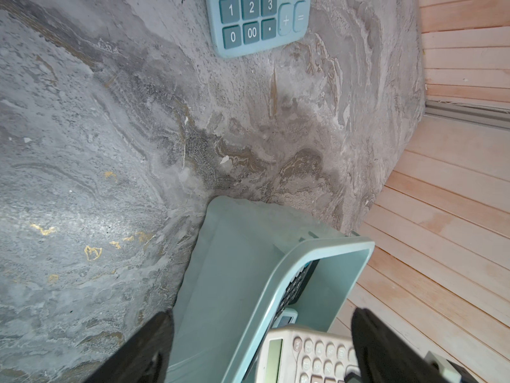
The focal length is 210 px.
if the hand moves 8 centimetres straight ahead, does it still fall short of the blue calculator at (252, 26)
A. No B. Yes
B.

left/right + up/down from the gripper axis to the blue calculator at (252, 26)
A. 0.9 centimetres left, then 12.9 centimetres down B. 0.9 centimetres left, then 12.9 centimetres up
B.

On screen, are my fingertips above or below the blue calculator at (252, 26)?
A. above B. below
B.

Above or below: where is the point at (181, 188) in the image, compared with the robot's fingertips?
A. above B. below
A.

